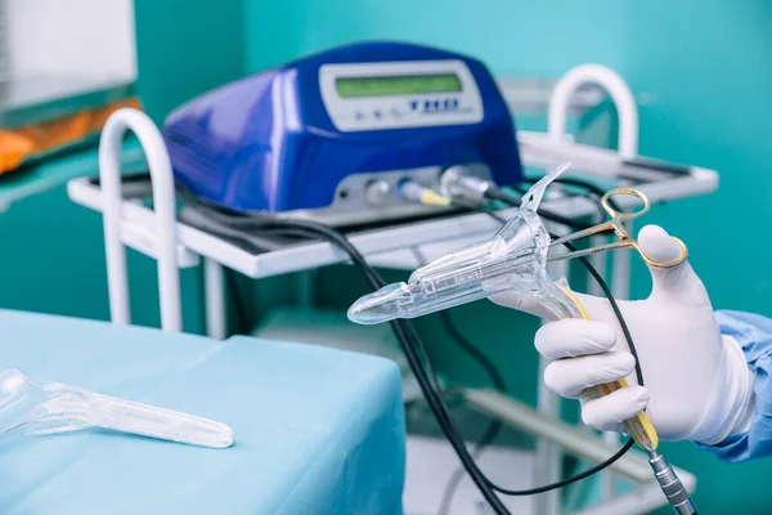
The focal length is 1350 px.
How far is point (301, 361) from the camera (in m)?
0.983
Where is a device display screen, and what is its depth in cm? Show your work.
Pixel: (396, 85)
Endpoints: (336, 86), (459, 83)
Size in the image = √((459 - 336)² + (86 - 83)²) = 123 px
Physical size ≈ 11.6 cm
Distance from the camera = focal length × physical size / size in the image = 1350 × 11.6 / 123 = 127.3 cm
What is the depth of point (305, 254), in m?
1.163
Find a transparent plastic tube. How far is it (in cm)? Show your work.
Pixel: (480, 273)
Endpoints: (349, 317), (550, 242)
Size in the image = √((550 - 349)² + (317 - 242)²) = 215 px
Physical size ≈ 14.3 cm
Distance from the camera = focal length × physical size / size in the image = 1350 × 14.3 / 215 = 89.8 cm
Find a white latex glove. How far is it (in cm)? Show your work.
Pixel: (664, 349)
Endpoints: (497, 295), (752, 398)
Size in the image = √((752 - 497)² + (398 - 295)²) = 275 px
Physical size ≈ 21.0 cm
Distance from the camera = focal length × physical size / size in the image = 1350 × 21.0 / 275 = 103.1 cm
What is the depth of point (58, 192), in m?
1.528
